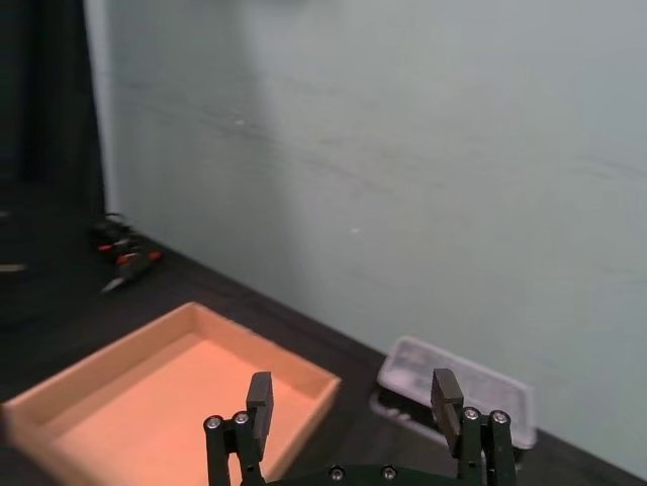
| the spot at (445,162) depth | 0.68 m. |
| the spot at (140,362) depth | 0.42 m. |
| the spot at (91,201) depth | 1.05 m. |
